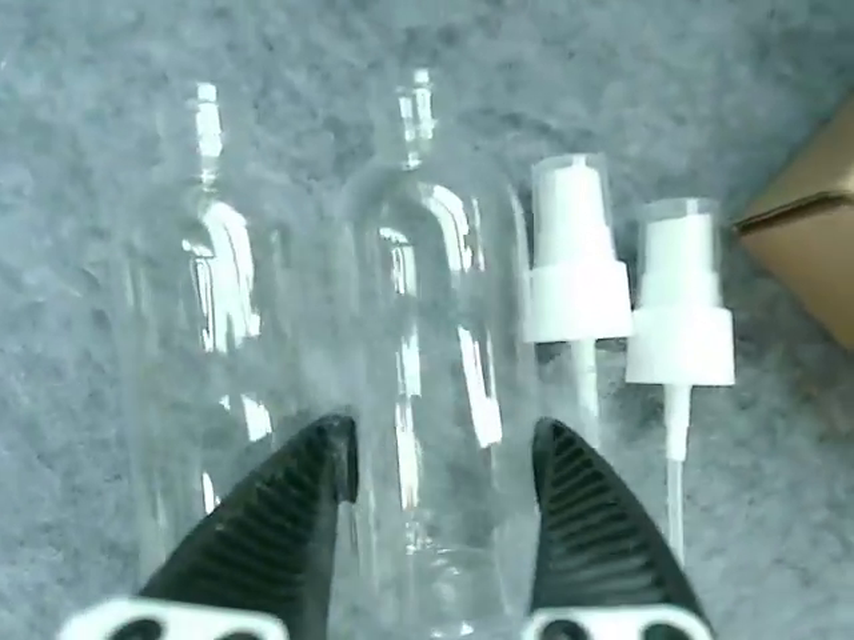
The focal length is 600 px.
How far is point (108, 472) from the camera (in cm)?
15.0
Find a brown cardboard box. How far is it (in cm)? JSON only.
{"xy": [795, 230], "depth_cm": 12.4}
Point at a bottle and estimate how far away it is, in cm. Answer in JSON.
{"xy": [434, 272], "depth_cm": 14.7}
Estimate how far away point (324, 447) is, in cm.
11.6
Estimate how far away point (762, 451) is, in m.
0.148
